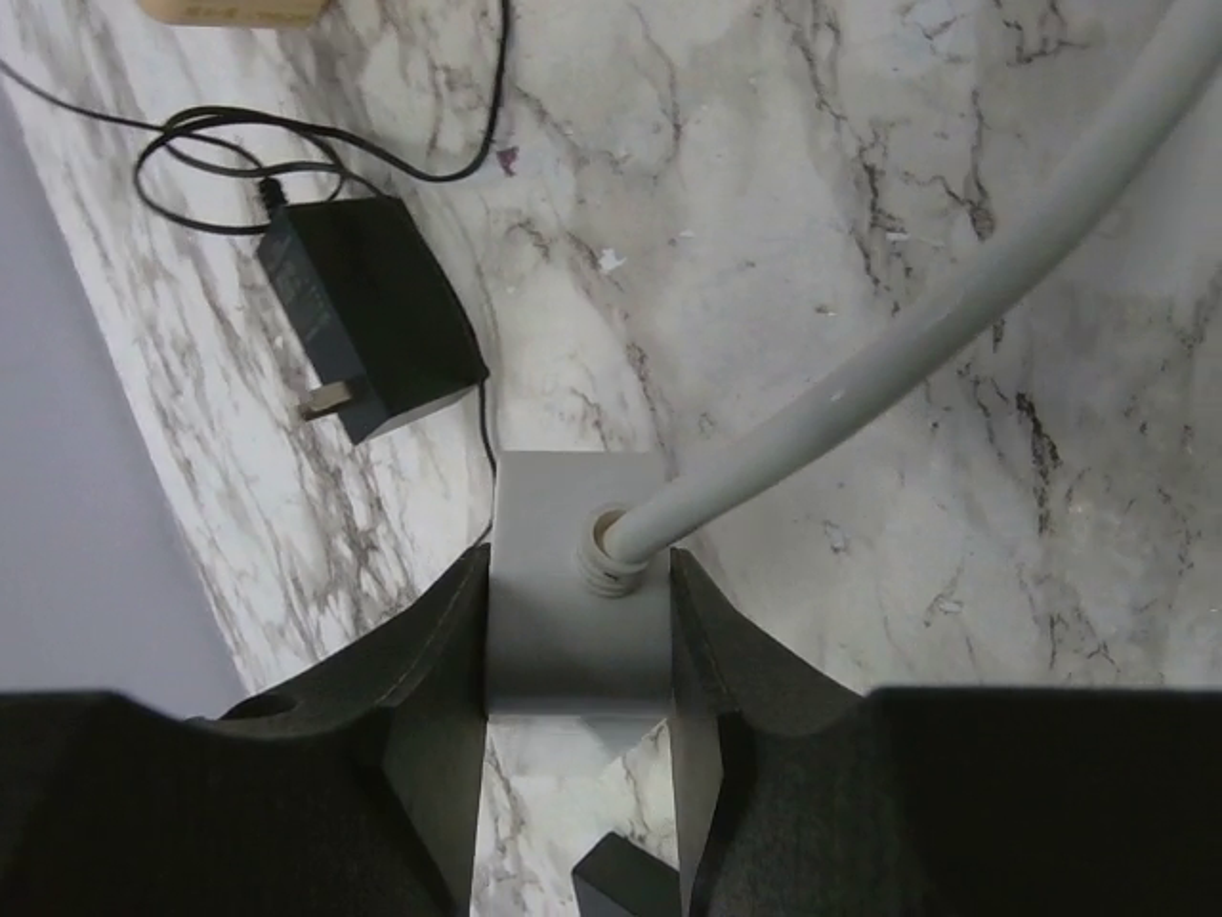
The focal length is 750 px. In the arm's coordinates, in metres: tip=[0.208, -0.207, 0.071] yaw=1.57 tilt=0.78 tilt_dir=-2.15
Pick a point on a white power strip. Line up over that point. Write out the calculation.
White power strip: at (575, 640)
Going straight down, the gripper lands at: (759, 447)
Gap right in the image: about 0.018 m (measured in the arm's xy plane; from this camera angle, the point appears left of the landing spot)
Gap up in the image: about 0.003 m
Image right, in the arm's axes = (cos(yaw), sin(yaw)) = (cos(1.57), sin(1.57)) = (0.001, 1.000)
Image up, in the arm's axes = (-sin(yaw), cos(yaw)) = (-1.000, 0.001)
Move = gap right * image right + gap up * image up = 0.018 * (0.001, 1.000) + 0.003 * (-1.000, 0.001) = (-0.003, 0.018) m
Target = tip + move = (0.208, -0.207) + (-0.003, 0.018) = (0.205, -0.189) m
Distance to move = sqrt((-0.003)^2 + 0.018^2) = 0.018 m
Lined up to begin with (within 0.02 m)? 0.018 < 0.02, so yes
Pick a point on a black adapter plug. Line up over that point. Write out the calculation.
Black adapter plug: at (365, 316)
Going straight down, the gripper lands at: (759, 447)
Gap right in the image: about -0.124 m
Gap up in the image: about 0.020 m
Image right, in the arm's axes = (cos(yaw), sin(yaw)) = (cos(1.57), sin(1.57)) = (0.001, 1.000)
Image up, in the arm's axes = (-sin(yaw), cos(yaw)) = (-1.000, 0.001)
Move = gap right * image right + gap up * image up = -0.124 * (0.001, 1.000) + 0.020 * (-1.000, 0.001) = (-0.020, -0.124) m
Target = tip + move = (0.208, -0.207) + (-0.020, -0.124) = (0.188, -0.331) m
Distance to move = sqrt((-0.020)^2 + (-0.124)^2) = 0.126 m
Lined up to begin with (within 0.02 m)? 0.126 >= 0.02, so no
